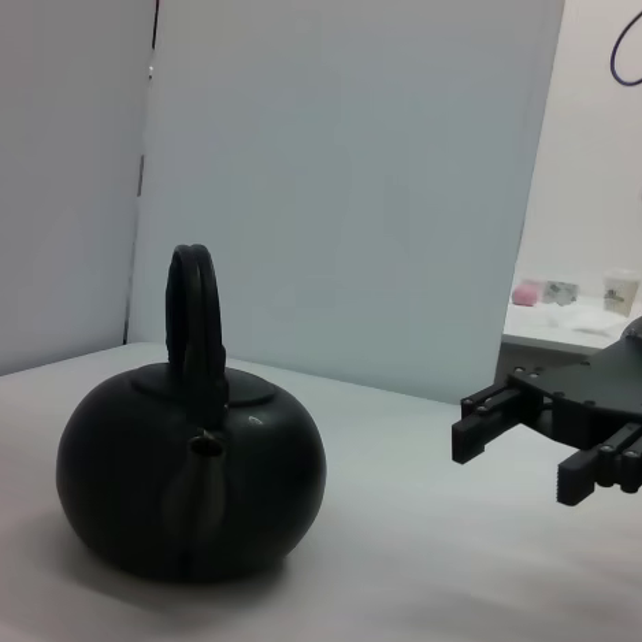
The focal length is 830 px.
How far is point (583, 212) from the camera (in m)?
1.765
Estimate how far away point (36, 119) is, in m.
0.710
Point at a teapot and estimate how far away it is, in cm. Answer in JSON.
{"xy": [190, 475], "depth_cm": 35.0}
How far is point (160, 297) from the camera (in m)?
0.913
